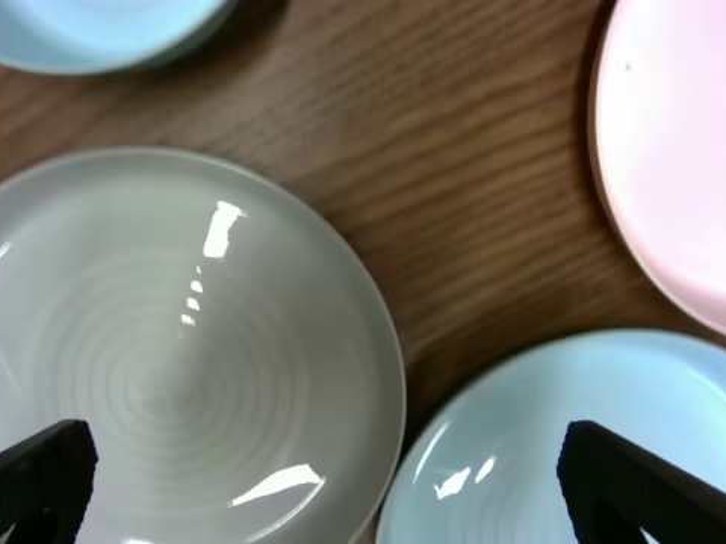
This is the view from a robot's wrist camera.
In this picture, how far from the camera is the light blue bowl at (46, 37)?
About 17.1 cm.
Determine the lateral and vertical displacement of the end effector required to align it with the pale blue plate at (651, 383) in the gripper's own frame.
Go 13.9 cm right and 5.7 cm down.
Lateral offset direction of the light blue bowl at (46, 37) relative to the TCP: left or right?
Left, no doubt.
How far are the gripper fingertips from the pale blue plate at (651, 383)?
Estimated at 17.9 cm.
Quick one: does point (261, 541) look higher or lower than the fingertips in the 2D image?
In the 2D image, point (261, 541) appears lower than the fingertips.
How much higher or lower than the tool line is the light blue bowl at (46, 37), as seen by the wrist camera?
Jog 7.5 cm up.
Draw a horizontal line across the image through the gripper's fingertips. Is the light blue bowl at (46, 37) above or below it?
In the image, the light blue bowl at (46, 37) is above the gripper's fingertips.
